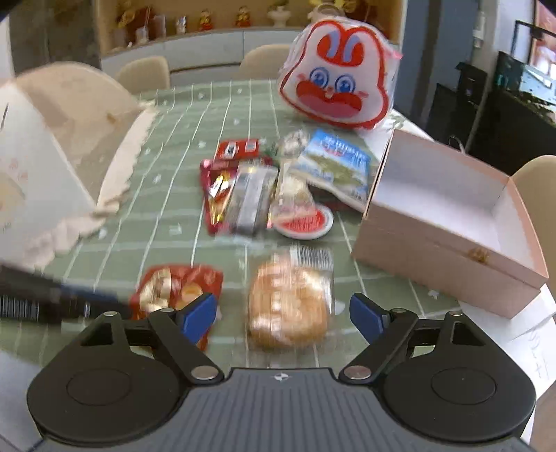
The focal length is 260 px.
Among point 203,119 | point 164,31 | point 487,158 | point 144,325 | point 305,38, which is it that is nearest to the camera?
point 144,325

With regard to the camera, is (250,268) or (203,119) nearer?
(250,268)

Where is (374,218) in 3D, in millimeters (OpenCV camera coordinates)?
(75, -13, 200)

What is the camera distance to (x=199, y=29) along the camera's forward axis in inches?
43.54

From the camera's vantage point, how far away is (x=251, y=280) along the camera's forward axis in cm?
22.1

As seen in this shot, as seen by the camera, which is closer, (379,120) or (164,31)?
(379,120)

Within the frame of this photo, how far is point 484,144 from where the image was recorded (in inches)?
64.62

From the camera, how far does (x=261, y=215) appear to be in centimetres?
25.9

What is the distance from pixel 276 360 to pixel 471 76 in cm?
251.0

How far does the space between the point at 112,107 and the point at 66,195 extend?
0.376 meters

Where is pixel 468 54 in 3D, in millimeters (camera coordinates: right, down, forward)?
(1775, -1705, 1491)

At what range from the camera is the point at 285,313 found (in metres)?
0.162

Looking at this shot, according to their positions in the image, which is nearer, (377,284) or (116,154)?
(377,284)

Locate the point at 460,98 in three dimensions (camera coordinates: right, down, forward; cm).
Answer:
(150.8, -113.9, 155.7)

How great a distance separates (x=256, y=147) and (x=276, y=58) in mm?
752

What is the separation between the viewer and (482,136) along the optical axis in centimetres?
163.7

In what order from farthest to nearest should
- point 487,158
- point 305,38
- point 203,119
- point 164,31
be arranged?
1. point 487,158
2. point 164,31
3. point 203,119
4. point 305,38

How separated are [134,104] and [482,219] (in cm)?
74.8

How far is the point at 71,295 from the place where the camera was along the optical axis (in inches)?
4.30

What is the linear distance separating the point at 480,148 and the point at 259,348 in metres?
2.498

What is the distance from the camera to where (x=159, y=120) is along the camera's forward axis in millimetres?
491

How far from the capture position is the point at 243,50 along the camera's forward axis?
1.085 metres

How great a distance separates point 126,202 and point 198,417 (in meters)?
0.319
